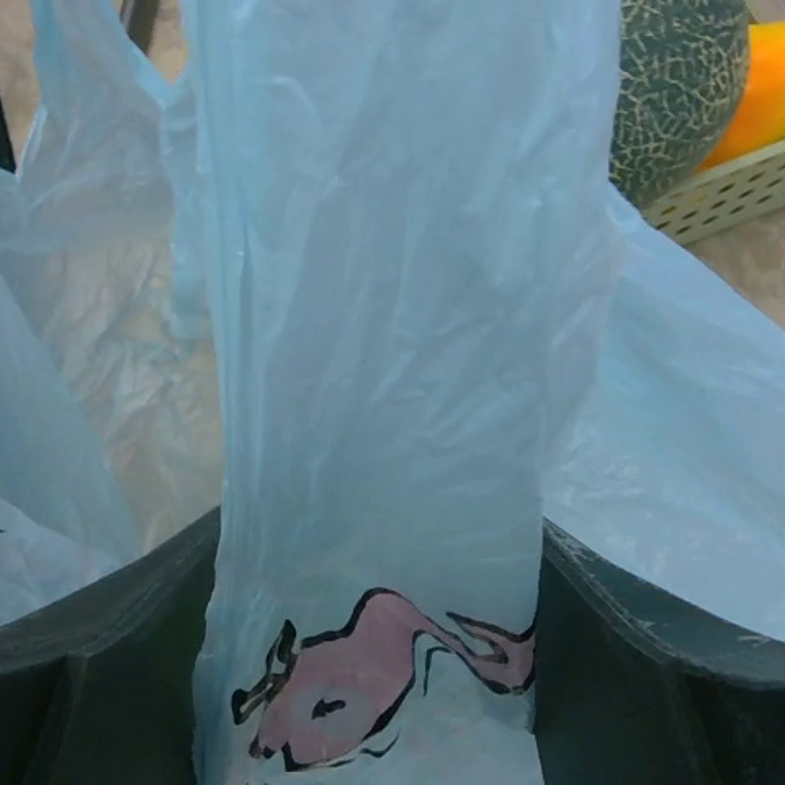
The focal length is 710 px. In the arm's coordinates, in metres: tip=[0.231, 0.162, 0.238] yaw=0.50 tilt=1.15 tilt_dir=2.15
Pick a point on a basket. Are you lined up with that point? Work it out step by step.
Basket: pixel (751, 187)
Going straight down, the gripper lands at: (376, 527)
Gap right in the image: about 0.156 m
Gap up in the image: about 0.191 m
Image right, in the arm's axes = (cos(yaw), sin(yaw)) = (cos(0.50), sin(0.50)) = (0.878, 0.479)
Image up, in the arm's axes = (-sin(yaw), cos(yaw)) = (-0.479, 0.878)
Move = gap right * image right + gap up * image up = 0.156 * (0.878, 0.479) + 0.191 * (-0.479, 0.878) = (0.045, 0.242) m
New position = tip + move = (0.231, 0.162) + (0.045, 0.242) = (0.276, 0.404) m
Length of the move = sqrt(0.045^2 + 0.242^2) = 0.246 m
Lined up (within 0.02 m)? 0.246 >= 0.02, so no
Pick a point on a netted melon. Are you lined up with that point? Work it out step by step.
Netted melon: pixel (682, 33)
Going straight down, the gripper lands at: (376, 527)
Gap right in the image: about 0.092 m
Gap up in the image: about 0.164 m
Image right, in the arm's axes = (cos(yaw), sin(yaw)) = (cos(0.50), sin(0.50)) = (0.878, 0.479)
Image up, in the arm's axes = (-sin(yaw), cos(yaw)) = (-0.479, 0.878)
Move = gap right * image right + gap up * image up = 0.092 * (0.878, 0.479) + 0.164 * (-0.479, 0.878) = (0.002, 0.188) m
New position = tip + move = (0.231, 0.162) + (0.002, 0.188) = (0.233, 0.350) m
Length of the move = sqrt(0.002^2 + 0.188^2) = 0.188 m
Lined up (within 0.02 m)? 0.188 >= 0.02, so no
